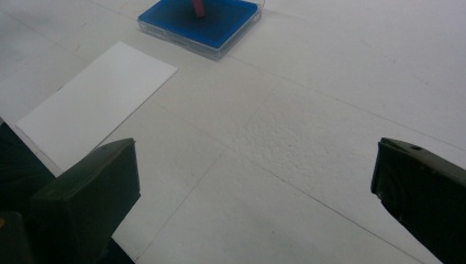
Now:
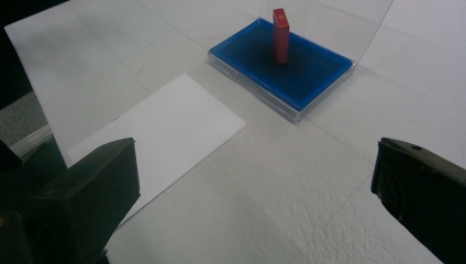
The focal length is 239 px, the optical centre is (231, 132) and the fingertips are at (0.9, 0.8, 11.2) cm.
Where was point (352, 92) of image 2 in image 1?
[262, 30]
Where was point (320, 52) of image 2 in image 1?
[230, 2]
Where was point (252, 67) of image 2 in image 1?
[176, 24]
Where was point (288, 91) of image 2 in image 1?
[208, 36]
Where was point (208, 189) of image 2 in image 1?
[150, 122]
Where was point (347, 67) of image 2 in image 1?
[254, 10]
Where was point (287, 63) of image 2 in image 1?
[205, 15]
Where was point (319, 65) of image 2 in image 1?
[231, 12]
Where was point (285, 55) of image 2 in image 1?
[202, 10]
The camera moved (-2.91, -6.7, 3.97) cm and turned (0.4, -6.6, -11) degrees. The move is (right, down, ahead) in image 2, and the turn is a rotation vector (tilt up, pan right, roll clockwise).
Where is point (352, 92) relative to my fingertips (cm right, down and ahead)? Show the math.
In image 1: (262, 30)
Lens distortion: small
Corrected for the turn = (262, 30) rotated by (-0.4, 6.6, 11) degrees = (310, 40)
Parallax in y = 40 - 92 = -52 px
Pixels from centre = 40 - 132 = -92 px
Depth = (focal length * move down - pixels from centre * move ahead) / parallax = (239 * (-6.7) - (-92) * 3.97) / (-52) = (-1601.3 - (-365.24)) / (-52) = -1236.06 / (-52) = 23.8 cm
Right of the camera = (x - centre x) * depth / focal length = (352 - 231) * 23.8 / 239 = 12.0 cm
Down from the camera = (y - centre y) * depth / focal length = (92 - 132) * 23.8 / 239 = -4.0 cm
From the fingertips = (right, down, depth) - fingertips = (12.0, -4.0, 23.8) - (0.9, 0.8, 11.2) = (11.1, -4.8, 12.6) cm
Would the fingertips close on that exact spot? no
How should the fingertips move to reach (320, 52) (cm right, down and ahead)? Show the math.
In image 1: (230, 2)
Lens distortion: small
Corrected for the turn = (230, 2) rotated by (-0.4, 6.6, 11) degrees = (282, 7)
Parallax in y = 7 - 52 = -45 px
Pixels from centre = 7 - 132 = -125 px
Depth = (focal length * move down - pixels from centre * move ahead) / parallax = (239 * (-6.7) - (-125) * 3.97) / (-45) = (-1601.3 - (-496.25)) / (-45) = -1105.05 / (-45) = 24.6 cm
Right of the camera = (x - centre x) * depth / focal length = (320 - 231) * 24.6 / 239 = 9.2 cm
Down from the camera = (y - centre y) * depth / focal length = (52 - 132) * 24.6 / 239 = -8.2 cm
From the fingertips = (right, down, depth) - fingertips = (9.2, -8.2, 24.6) - (0.9, 0.8, 11.2) = (8.3, -9.0, 13.4) cm
Would the fingertips close on that exact spot? no
